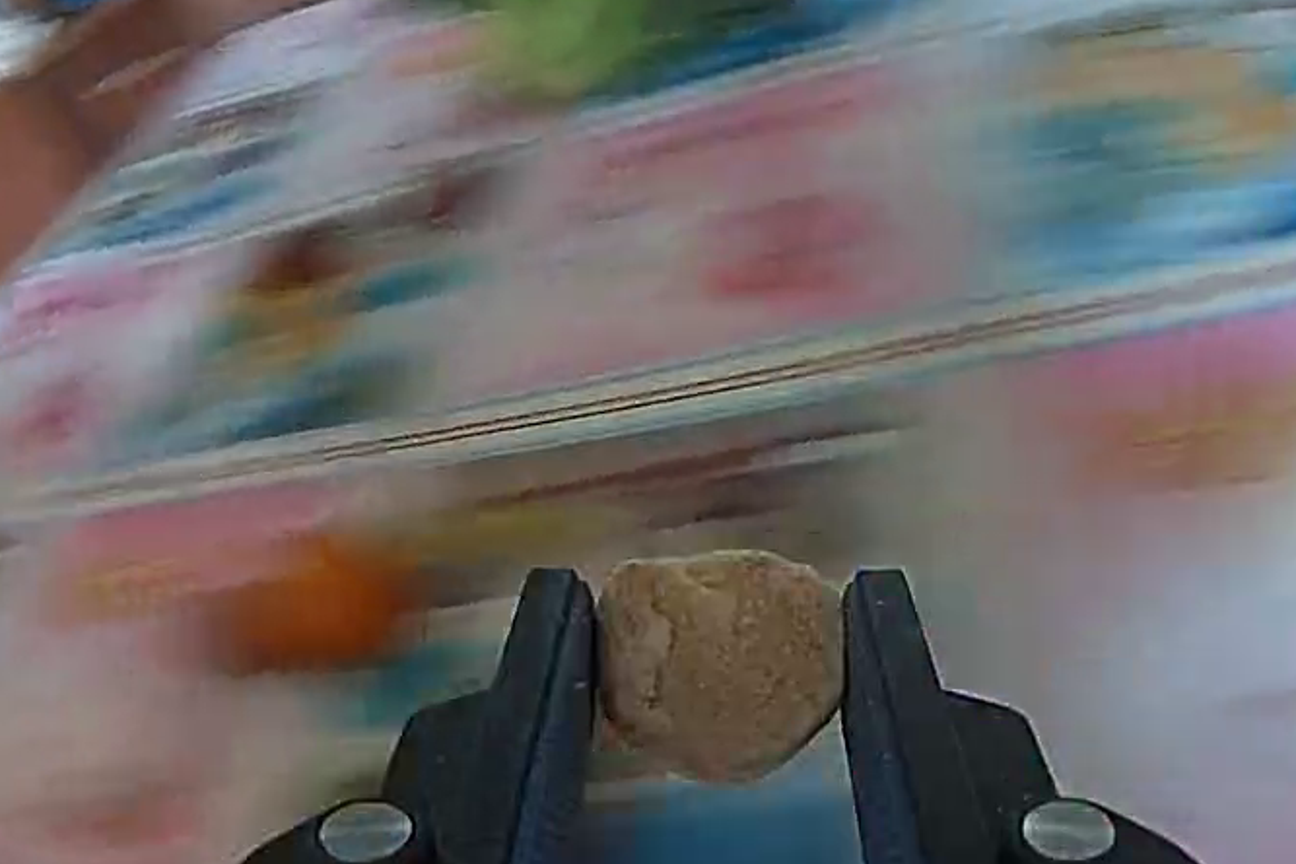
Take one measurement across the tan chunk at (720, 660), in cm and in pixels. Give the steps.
Physical span ≈ 2.3 cm
Edge pixels: (720, 552), (720, 781)
Span in the image = 781 − 552 = 229 px
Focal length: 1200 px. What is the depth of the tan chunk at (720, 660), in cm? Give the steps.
Distance = focal length × physical span / span in the image = 1200 × 2.3 / 229 = 12.1 cm
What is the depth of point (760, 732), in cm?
11.0
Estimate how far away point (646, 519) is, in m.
0.246
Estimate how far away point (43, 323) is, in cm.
46.0
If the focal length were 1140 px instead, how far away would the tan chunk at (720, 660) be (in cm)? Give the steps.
Distance = focal length × physical span / span in the image = 1140 × 2.3 / 229 = 11.4 cm
